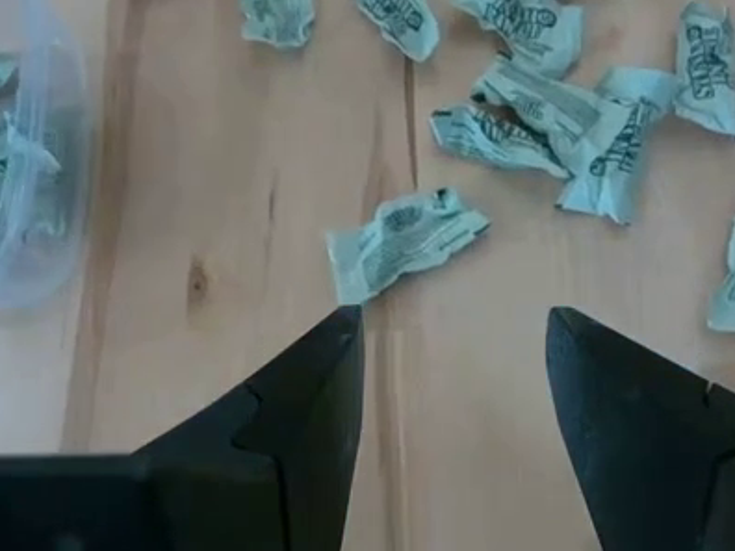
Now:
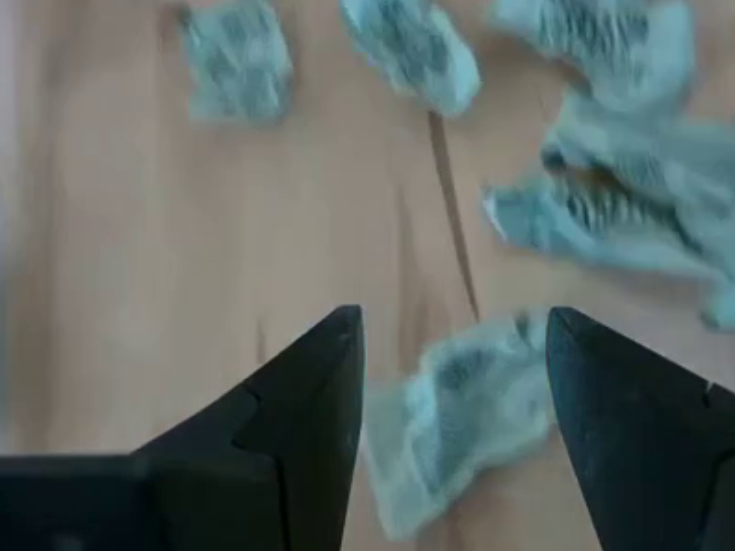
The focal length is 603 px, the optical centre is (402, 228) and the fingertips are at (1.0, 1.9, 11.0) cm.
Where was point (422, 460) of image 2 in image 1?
[368, 271]
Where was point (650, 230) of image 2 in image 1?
[530, 146]
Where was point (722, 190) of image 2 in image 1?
[577, 127]
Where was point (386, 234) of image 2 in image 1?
[364, 133]
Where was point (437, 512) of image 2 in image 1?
[372, 295]
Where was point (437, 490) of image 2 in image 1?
[374, 287]
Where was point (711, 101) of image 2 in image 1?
[584, 73]
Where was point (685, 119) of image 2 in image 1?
[566, 82]
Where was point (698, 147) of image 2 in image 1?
[569, 100]
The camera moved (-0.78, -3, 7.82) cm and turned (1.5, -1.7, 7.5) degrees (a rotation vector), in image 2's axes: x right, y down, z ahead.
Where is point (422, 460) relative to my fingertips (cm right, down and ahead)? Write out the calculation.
In image 1: (368, 271)
Lens distortion: small
Corrected for the turn = (368, 271) rotated by (-1.5, 1.7, -7.5) degrees = (393, 290)
Disparity in y = 290 - 460 = -170 px
Pixels from centre = 290 - 228 = 62 px
Depth = (focal length * move down - pixels from centre * move ahead) / disparity = (603 * (-3) - 62 * 7.82) / (-170) = (-1809 - 484.84) / (-170) = -2293.84 / (-170) = 13.5 cm
Right of the camera = (x - centre x) * depth / focal length = (422 - 402) * 13.5 / 603 = 0.4 cm
Down from the camera = (y - centre y) * depth / focal length = (460 - 228) * 13.5 / 603 = 5.2 cm
Offset = (right, down, depth) - fingertips = (0.4, 5.2, 13.5) - (1.0, 1.9, 11.0) = (-0.6, 3.3, 2.5) cm
Would closing now pinch that exact spot? no
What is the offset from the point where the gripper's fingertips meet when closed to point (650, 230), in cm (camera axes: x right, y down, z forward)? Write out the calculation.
In image 1: (530, 146)
Lens distortion: small
Corrected for the turn = (530, 146) rotated by (-1.5, 1.7, -7.5) degrees = (537, 144)
Disparity in x = 537 - 650 = -113 px
Pixels from centre = 537 - 402 = 135 px
Depth = (focal length * move right - pixels from centre * move ahead) / disparity = (603 * (-0.78) - 135 * 7.82) / (-113) = (-470.34 - 1055.7) / (-113) = -1526.04 / (-113) = 13.5 cm
Right of the camera = (x - centre x) * depth / focal length = (650 - 402) * 13.5 / 603 = 5.6 cm
Down from the camera = (y - centre y) * depth / focal length = (230 - 228) * 13.5 / 603 = 0.0 cm
Offset = (right, down, depth) - fingertips = (5.6, 0.0, 13.5) - (1.0, 1.9, 11.0) = (4.6, -1.9, 2.5) cm
Would closing now pinch that exact spot? no
